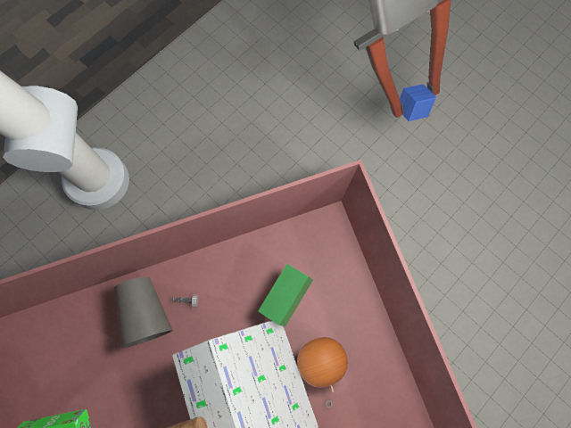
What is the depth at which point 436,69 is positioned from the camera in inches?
19.81

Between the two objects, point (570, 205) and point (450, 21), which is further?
point (450, 21)

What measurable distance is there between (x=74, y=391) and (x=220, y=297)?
0.252 m

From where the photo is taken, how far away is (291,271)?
64.2 cm

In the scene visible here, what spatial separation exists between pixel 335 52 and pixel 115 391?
682mm

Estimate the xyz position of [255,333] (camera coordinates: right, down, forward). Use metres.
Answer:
(-0.040, 0.161, 0.603)

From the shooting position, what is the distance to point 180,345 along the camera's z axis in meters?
0.687

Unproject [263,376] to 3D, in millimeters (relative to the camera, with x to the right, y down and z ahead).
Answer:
(-28, 209, 579)

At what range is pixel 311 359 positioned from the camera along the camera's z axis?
0.622 meters

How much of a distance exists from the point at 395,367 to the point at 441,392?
112 mm

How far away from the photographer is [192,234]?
632 millimetres

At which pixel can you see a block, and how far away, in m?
[285, 295], 0.635 m

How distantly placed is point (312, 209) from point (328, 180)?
135mm

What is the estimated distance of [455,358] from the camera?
69.4 centimetres

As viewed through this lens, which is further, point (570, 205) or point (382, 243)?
point (570, 205)

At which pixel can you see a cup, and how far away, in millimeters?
(139,312), 631 millimeters

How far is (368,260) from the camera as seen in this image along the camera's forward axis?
71.4cm

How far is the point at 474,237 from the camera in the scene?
2.445 ft

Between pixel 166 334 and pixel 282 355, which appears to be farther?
pixel 166 334
